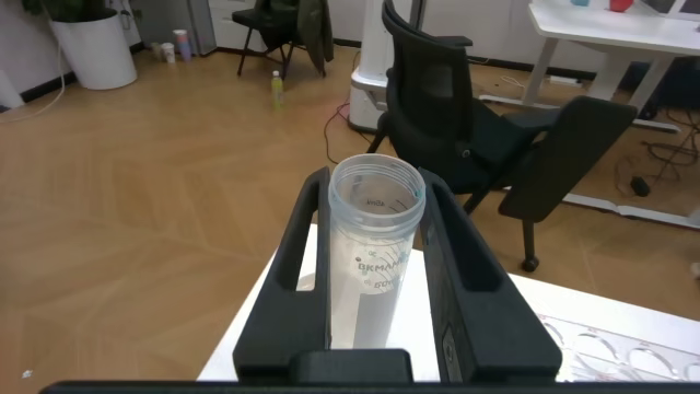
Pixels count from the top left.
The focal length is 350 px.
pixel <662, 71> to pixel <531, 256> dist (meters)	1.619
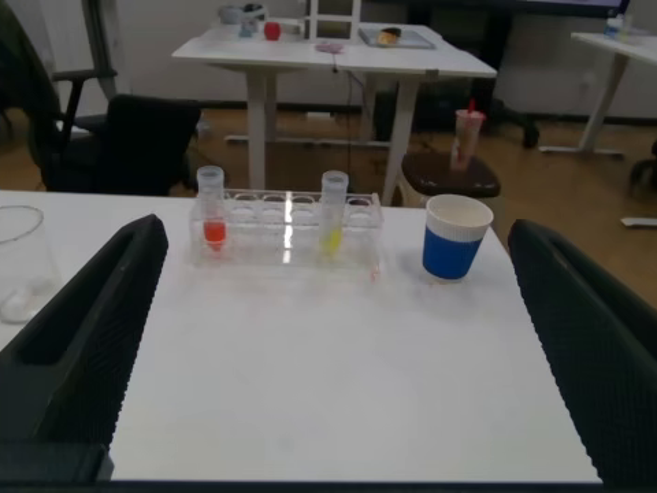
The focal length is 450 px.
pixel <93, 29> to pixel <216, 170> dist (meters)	1.822
